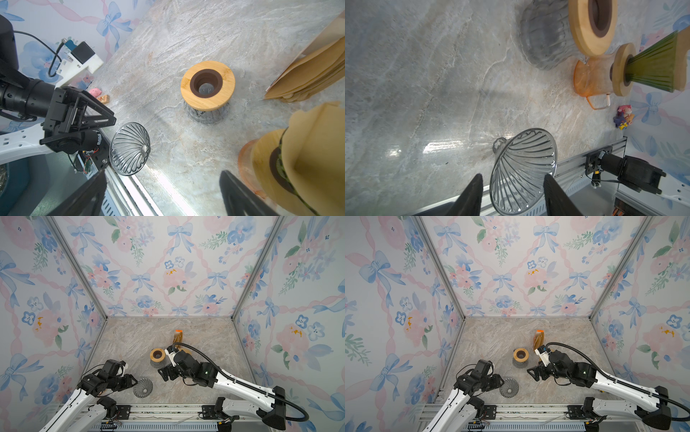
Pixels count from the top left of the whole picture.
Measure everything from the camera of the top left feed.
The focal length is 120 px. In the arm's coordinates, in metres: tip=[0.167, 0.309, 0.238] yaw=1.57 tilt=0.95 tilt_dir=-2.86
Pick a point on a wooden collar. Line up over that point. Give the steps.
Wooden collar: pixel (207, 84)
Where the gripper would land: (196, 169)
Gap right in the picture ≈ 0.051 m
Gap up in the picture ≈ 0.151 m
Picture right, in the arm's axes = (cos(yaw), sin(yaw)) = (cos(1.57), sin(1.57)) = (0.001, 1.000)
Picture up, in the arm's axes = (-sin(yaw), cos(yaw)) = (-1.000, 0.001)
Move = gap right × picture right + gap up × picture up = 0.051 × (0.001, 1.000) + 0.151 × (-1.000, 0.001) = (-0.151, 0.051) m
Target = tip + move = (0.167, 0.309) + (-0.151, 0.051) = (0.016, 0.360) m
Distance to move = √((-0.151)² + 0.051²) = 0.159 m
Lined up before the move (within 0.02 m)? 0.159 ≥ 0.02, so no
